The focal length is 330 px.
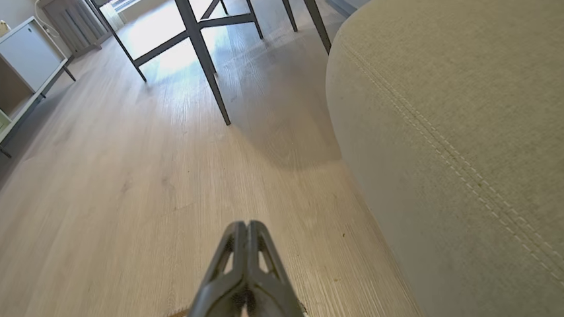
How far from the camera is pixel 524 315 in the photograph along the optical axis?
0.199 metres

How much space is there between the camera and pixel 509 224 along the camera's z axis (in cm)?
21.2

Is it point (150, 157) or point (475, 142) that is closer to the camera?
point (475, 142)

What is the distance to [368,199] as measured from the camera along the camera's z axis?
1.612ft

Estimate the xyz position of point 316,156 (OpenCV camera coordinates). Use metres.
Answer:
(0.082, -0.003, 0.827)

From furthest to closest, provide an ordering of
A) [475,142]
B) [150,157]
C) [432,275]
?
[150,157], [432,275], [475,142]

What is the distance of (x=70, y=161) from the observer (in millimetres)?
1440

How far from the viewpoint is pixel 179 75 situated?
166.5 cm

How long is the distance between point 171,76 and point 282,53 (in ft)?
2.259

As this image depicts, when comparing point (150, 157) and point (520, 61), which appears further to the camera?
point (150, 157)

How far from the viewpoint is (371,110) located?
366 millimetres

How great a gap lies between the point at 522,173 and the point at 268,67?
1171mm

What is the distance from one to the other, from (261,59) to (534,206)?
1278 millimetres

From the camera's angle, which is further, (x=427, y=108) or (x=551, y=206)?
(x=427, y=108)

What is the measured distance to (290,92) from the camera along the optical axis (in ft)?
3.602

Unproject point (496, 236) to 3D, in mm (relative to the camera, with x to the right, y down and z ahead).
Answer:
(135, 50, 217)

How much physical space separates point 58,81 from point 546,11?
3564mm

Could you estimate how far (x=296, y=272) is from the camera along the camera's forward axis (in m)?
0.605

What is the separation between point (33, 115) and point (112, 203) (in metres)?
2.019

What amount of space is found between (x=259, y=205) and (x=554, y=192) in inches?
24.34

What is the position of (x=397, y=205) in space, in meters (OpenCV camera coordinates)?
(0.122, 0.051, 0.360)

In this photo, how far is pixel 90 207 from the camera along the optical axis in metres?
1.065

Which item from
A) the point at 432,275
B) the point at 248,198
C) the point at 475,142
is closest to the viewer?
the point at 475,142
